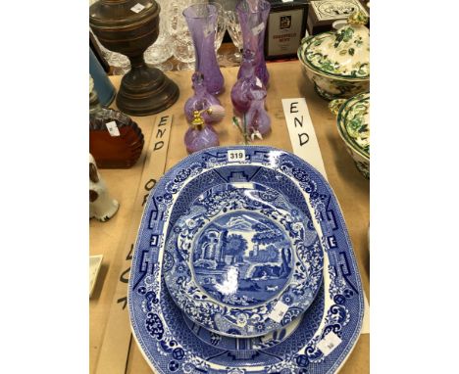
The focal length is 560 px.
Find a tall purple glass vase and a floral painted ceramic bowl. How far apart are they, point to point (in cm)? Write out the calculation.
Tall purple glass vase: at (205, 44), depth ≈ 119.0 cm
Floral painted ceramic bowl: at (338, 59), depth ≈ 117.1 cm
Difference across the image ≈ 28.2 cm
Depth difference = 119.0 - 117.1 = 1.9 cm
Distance = √(difference across the image² + depth difference²) = √(28.2² + 1.9²) = 28.3 cm
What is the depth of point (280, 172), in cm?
100.5
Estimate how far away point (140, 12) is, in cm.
114.0
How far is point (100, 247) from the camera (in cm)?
100.0
